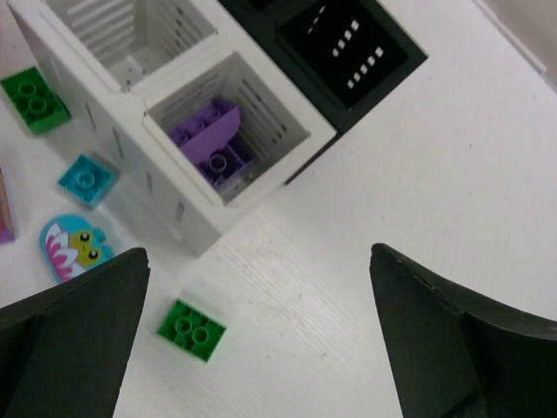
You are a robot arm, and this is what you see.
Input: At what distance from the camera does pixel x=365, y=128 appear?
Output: 43 cm
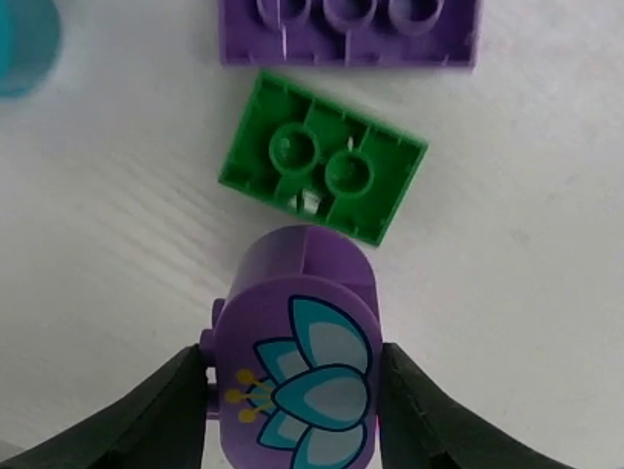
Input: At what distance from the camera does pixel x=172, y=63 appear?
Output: 17 cm
